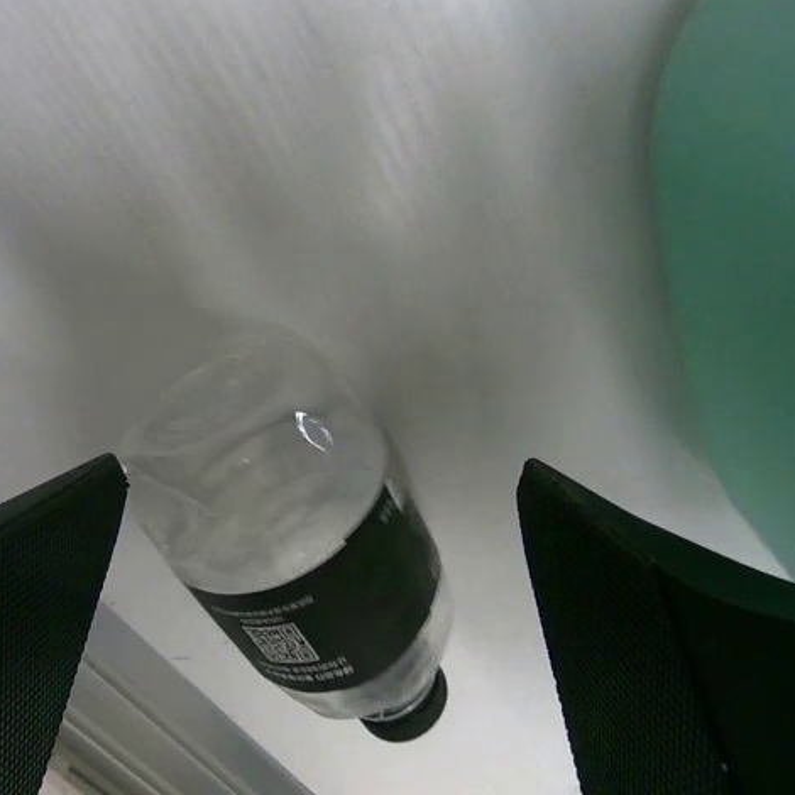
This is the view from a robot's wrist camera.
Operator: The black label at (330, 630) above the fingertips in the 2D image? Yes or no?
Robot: no
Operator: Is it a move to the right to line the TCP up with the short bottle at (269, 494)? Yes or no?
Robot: no
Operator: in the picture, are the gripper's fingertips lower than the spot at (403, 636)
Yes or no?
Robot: no
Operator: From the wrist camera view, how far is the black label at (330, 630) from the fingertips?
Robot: 3.7 cm
